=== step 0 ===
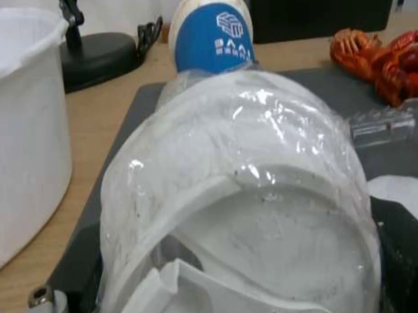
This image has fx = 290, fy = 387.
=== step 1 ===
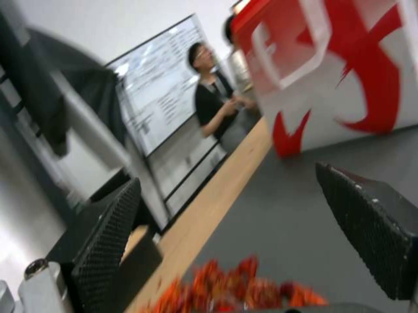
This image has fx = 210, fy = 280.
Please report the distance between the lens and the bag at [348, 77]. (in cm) 39.5 cm
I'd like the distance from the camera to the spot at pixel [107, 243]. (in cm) 8.8 cm
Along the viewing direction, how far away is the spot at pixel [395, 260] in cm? 6.8 cm
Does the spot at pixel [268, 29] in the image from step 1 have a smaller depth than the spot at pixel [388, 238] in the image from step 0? nope
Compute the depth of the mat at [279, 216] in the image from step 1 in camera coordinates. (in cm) 41.5 cm
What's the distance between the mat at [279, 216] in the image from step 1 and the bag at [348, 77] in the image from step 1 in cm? 23.6 cm
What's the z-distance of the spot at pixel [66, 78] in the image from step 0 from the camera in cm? 40.2 cm
